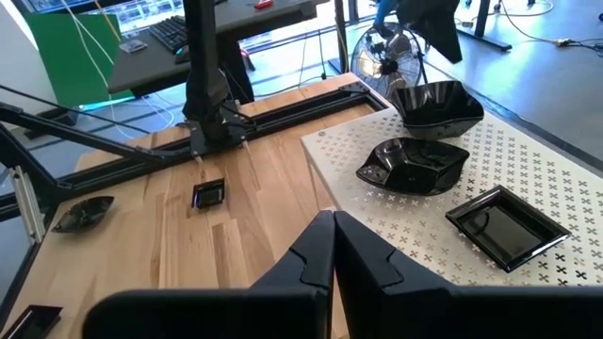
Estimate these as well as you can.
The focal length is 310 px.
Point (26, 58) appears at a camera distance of 2.72 m.
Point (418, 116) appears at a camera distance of 0.37 m.
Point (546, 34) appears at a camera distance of 2.73 m.
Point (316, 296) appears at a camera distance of 0.04 m.
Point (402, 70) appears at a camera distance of 2.15 m.
